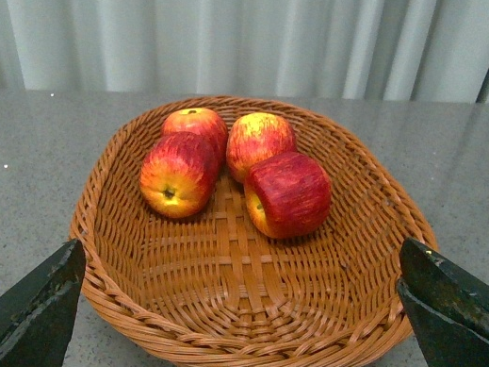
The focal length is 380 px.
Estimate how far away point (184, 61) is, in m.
0.666
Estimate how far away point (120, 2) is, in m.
0.606
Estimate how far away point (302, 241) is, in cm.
31.5
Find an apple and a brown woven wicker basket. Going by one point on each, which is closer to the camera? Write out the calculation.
Apple: at (287, 186), depth ~ 28.4 cm
Brown woven wicker basket: at (236, 306), depth ~ 25.7 cm
Depths: 25.7 < 28.4
Closer: brown woven wicker basket
